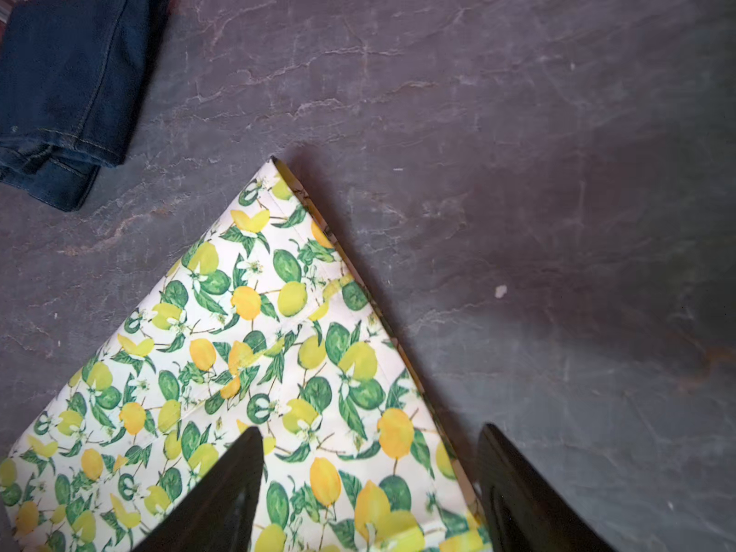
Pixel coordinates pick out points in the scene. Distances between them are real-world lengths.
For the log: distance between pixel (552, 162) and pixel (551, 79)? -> About 4.9 centimetres apart.
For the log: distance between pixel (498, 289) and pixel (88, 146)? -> About 37.2 centimetres apart.
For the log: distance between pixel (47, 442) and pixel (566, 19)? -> About 48.8 centimetres apart.
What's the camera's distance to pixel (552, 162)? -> That's 17.6 centimetres.
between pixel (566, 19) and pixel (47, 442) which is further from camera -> Pixel (47, 442) is more distant.
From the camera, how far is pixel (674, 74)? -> 16.1 centimetres.
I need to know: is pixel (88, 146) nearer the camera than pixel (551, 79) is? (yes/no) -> no
